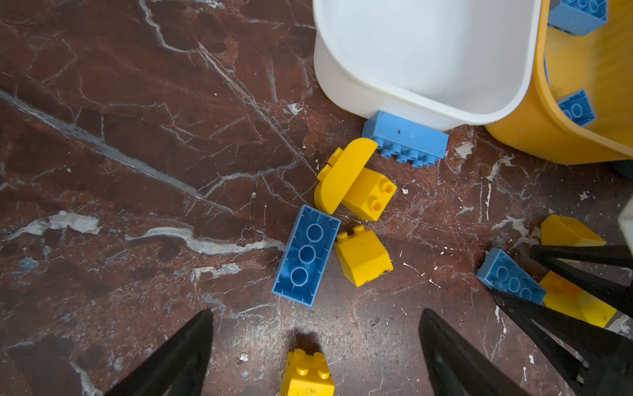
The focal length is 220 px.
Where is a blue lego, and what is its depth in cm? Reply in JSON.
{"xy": [313, 235], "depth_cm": 17.2}
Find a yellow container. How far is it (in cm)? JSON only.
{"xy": [574, 72], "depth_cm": 25.2}
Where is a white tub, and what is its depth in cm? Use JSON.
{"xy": [429, 61], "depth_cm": 22.0}
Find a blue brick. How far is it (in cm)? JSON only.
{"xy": [502, 275], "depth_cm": 20.8}
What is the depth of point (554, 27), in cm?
25.0
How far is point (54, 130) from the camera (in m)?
0.162
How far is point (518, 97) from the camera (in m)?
0.157
